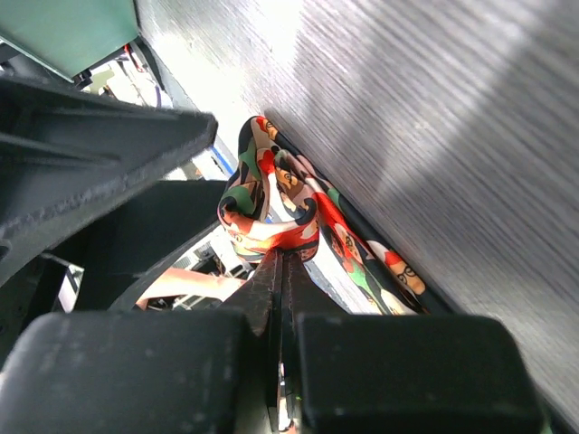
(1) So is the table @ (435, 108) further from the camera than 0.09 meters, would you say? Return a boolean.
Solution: False
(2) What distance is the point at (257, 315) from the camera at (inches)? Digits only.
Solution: 3
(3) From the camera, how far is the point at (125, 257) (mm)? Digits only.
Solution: 175
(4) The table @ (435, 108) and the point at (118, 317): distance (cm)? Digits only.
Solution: 6
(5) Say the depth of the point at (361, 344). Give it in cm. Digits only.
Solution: 3
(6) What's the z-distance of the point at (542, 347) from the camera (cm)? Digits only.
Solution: 8
